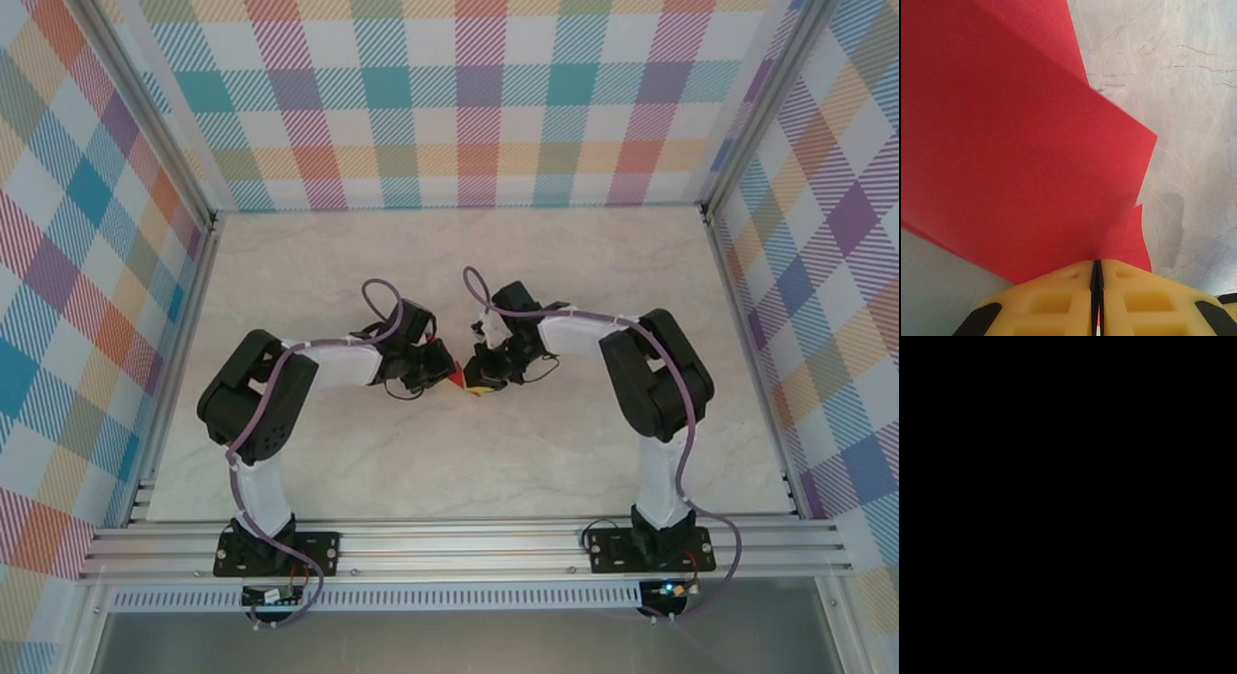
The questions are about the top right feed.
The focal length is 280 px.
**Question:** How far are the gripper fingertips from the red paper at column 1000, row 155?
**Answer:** 0.053 metres.

